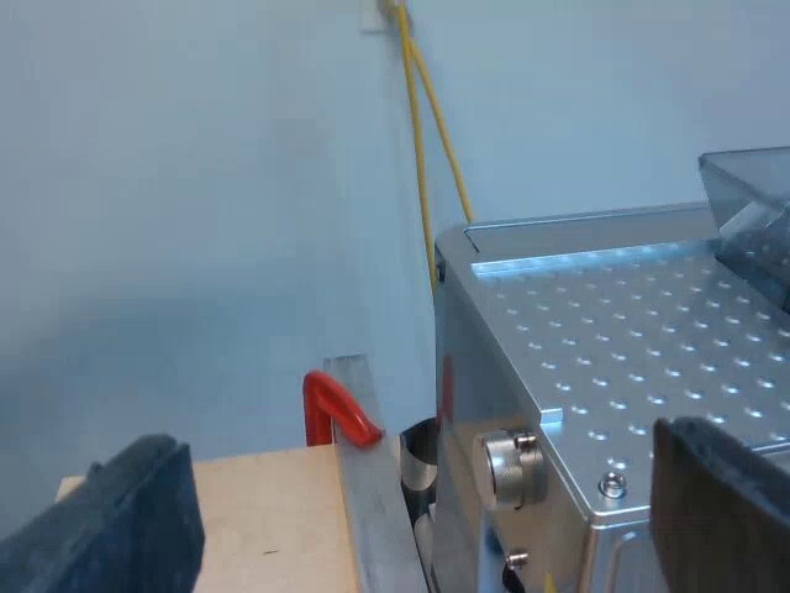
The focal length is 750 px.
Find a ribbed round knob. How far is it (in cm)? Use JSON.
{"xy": [498, 450], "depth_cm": 34.4}
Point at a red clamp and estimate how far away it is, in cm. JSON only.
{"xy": [330, 402], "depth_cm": 74.0}
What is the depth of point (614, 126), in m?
1.225
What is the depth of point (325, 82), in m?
1.099
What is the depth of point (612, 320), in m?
0.390
